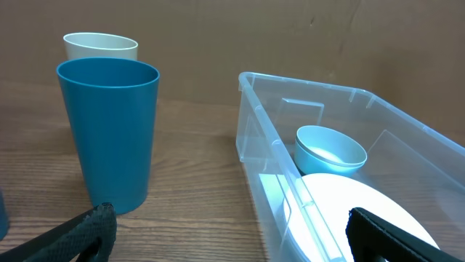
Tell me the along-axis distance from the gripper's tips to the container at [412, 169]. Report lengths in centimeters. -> around 24.6 cm
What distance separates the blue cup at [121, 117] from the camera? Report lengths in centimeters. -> around 21.4 cm
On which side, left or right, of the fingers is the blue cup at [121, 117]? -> left
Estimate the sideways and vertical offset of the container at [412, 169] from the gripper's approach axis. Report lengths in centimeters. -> 29.2 cm right / 15.2 cm down
